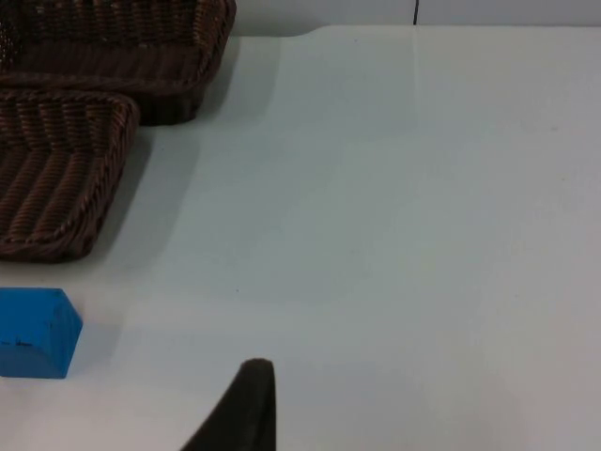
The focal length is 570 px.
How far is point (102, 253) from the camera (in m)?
0.508
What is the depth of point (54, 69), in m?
0.668
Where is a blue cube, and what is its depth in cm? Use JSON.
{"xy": [40, 323], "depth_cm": 40.6}
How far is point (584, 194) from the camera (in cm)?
53.1
